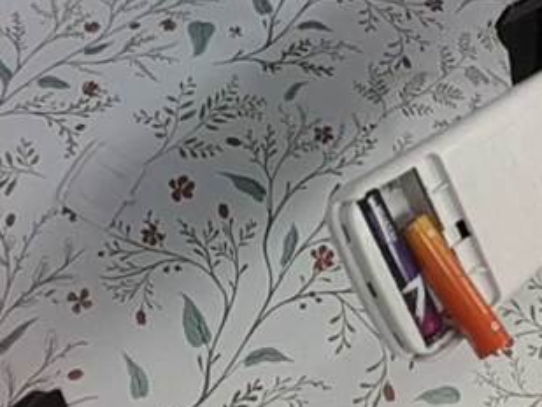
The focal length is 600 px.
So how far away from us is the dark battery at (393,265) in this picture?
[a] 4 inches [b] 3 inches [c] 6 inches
[c] 6 inches
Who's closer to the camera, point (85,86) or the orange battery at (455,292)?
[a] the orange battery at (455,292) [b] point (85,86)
[a] the orange battery at (455,292)
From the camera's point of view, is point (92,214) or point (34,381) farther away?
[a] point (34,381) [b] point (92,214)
[b] point (92,214)
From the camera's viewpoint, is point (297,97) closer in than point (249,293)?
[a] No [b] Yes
[a] No
